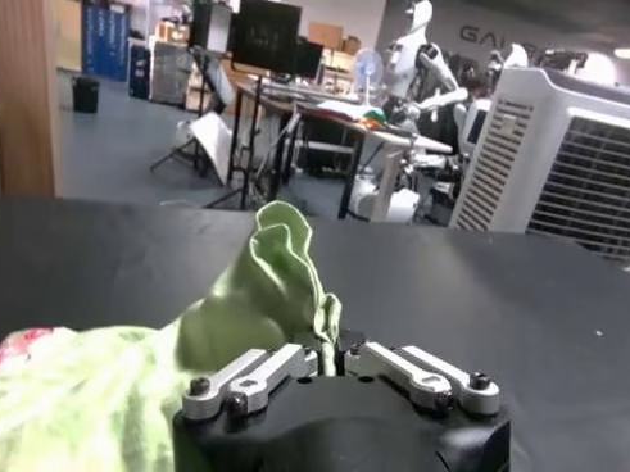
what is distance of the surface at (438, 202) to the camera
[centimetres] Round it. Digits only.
345
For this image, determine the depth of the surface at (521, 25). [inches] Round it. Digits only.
269
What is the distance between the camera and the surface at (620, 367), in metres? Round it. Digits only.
0.47
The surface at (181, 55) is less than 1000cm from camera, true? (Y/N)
Y
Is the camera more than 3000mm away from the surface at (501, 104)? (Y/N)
N
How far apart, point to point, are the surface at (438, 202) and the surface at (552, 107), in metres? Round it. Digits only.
2.22
